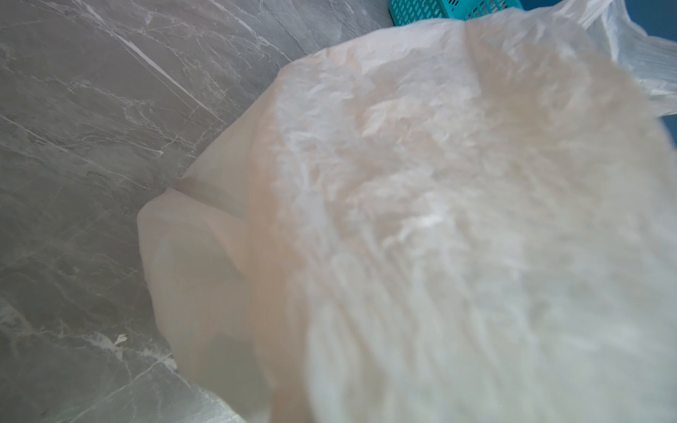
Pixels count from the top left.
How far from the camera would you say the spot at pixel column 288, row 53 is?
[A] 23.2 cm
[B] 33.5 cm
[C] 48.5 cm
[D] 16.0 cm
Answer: B
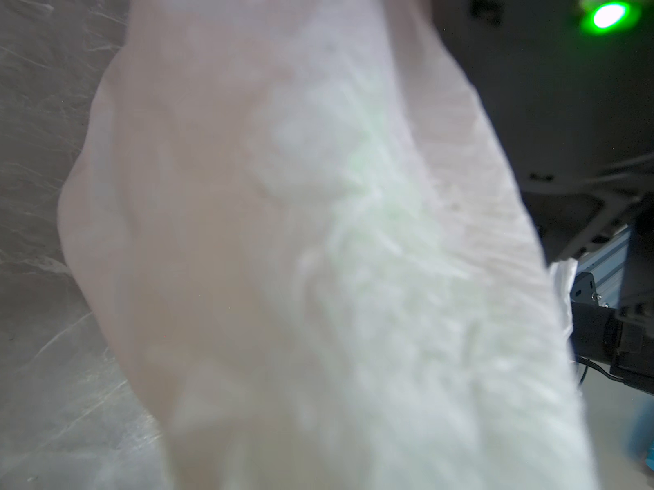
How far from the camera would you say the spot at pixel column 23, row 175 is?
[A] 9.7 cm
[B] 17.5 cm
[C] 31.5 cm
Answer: B
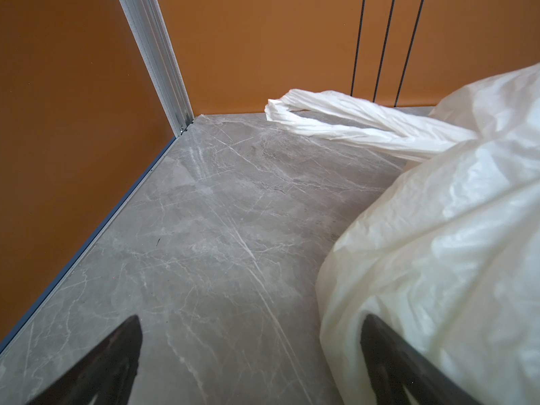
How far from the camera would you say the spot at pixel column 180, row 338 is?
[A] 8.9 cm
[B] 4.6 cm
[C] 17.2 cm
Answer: C
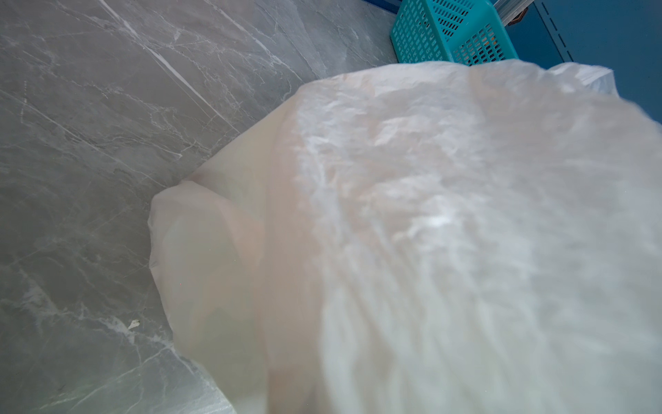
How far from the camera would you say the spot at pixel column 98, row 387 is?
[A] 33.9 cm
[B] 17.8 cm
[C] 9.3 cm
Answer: B
